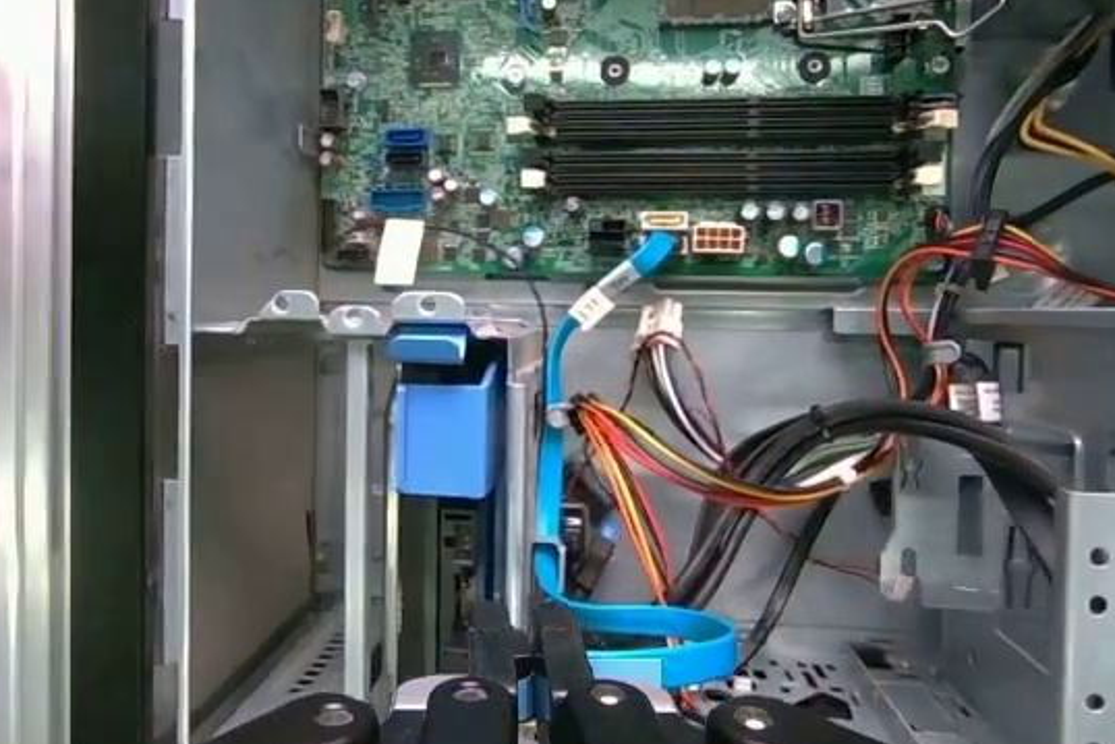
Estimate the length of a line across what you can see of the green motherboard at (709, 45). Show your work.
True size ≈ 24.2 cm
Edges: (325, 39), (951, 50)
Apparent size = √((951 − 325)² + (50 − 39)²) = 626 px
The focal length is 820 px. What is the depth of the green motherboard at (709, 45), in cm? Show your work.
Depth = focal length × true size ÷ apparent size = 820 × 24.2 ÷ 626 = 31.7 cm
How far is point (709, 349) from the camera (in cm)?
32.9
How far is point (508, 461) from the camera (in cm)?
20.1
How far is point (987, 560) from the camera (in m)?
0.264
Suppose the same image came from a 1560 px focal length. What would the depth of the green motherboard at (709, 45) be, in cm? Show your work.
Depth = focal length × true size ÷ apparent size = 1560 × 24.2 ÷ 626 = 60.3 cm
